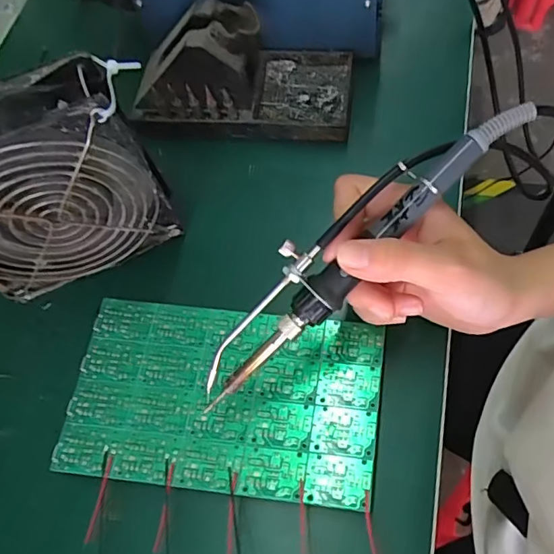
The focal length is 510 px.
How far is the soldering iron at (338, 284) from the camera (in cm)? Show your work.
Edges: (216, 353), (533, 104)
Real size across the view ≈ 19.4 cm
Size in the image = sqrt((533 - 216)^2 + (353 - 104)^2) = 403 px
Distance = focal length * real size / size in the image = 510 * 19.4 / 403 = 24.6 cm
